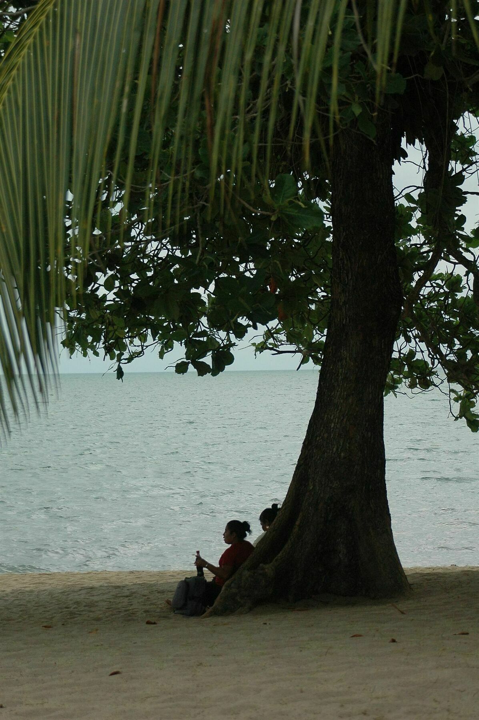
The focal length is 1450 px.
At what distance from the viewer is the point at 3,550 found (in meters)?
37.7

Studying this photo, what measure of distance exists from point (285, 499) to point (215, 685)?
18.5 ft

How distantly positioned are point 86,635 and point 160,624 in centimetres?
107

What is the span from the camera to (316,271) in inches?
621

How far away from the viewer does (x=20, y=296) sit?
7.59 feet

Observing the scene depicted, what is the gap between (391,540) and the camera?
46.3 ft

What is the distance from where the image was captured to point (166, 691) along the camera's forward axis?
8.95 metres

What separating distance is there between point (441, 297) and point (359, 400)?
6.15m

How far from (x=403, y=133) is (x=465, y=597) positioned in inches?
186

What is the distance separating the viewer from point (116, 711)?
830 cm

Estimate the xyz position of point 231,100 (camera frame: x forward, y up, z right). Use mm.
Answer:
(1982, 356, -11)

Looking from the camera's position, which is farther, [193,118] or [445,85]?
[445,85]

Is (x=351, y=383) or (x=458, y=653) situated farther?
(x=351, y=383)

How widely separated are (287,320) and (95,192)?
599 inches

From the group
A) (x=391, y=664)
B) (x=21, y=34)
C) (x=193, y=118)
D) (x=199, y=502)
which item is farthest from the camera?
(x=199, y=502)

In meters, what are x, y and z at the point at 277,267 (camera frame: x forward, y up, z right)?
(12.19, 0.78, 0.32)

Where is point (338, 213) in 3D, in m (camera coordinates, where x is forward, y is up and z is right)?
(14.12, 1.43, 0.97)

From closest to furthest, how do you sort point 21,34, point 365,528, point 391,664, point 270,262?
point 21,34, point 391,664, point 270,262, point 365,528

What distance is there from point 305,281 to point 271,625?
411cm

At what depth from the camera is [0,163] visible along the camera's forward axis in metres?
2.43

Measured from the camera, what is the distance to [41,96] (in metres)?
2.40

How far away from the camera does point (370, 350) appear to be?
46.1 feet

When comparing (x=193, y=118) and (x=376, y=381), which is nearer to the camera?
(x=193, y=118)
